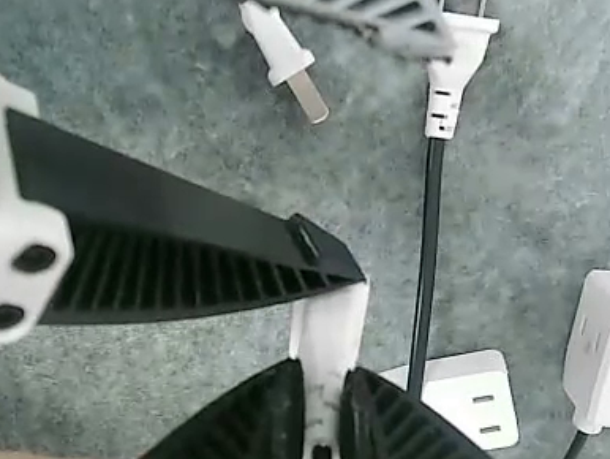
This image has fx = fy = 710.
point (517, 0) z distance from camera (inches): 9
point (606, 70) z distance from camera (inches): 9
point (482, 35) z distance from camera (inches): 8
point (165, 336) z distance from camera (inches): 10
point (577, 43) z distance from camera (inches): 9
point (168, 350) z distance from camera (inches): 10
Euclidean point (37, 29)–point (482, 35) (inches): 5
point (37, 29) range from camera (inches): 9
